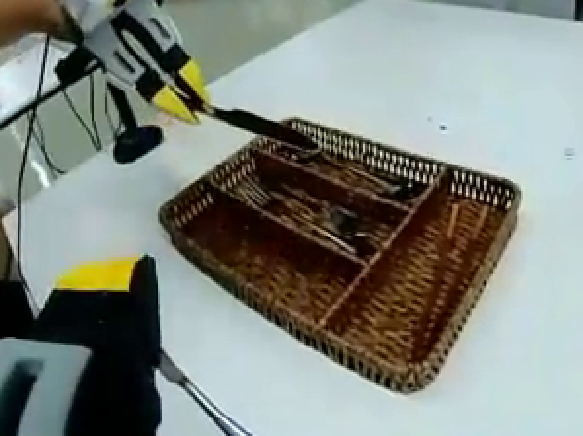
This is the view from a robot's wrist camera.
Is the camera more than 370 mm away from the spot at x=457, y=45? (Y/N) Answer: Y
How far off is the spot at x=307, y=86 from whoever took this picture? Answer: Depth: 771 mm.
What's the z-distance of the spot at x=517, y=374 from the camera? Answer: Close to 311 mm.
